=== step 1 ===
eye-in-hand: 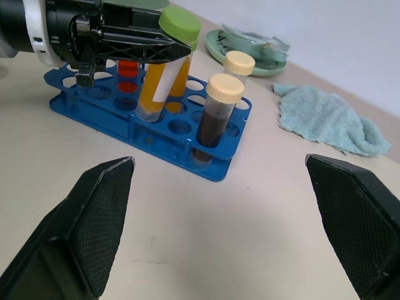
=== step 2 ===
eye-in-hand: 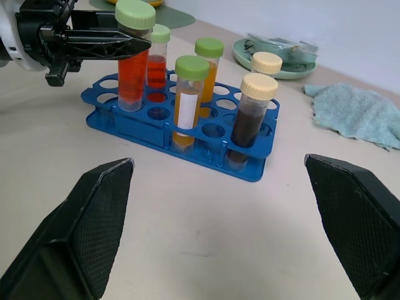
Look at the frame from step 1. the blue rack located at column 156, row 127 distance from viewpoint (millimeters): 270
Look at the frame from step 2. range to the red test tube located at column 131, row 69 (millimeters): 256
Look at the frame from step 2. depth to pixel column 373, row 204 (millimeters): 65
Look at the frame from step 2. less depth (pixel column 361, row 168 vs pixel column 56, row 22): pixel column 361, row 168
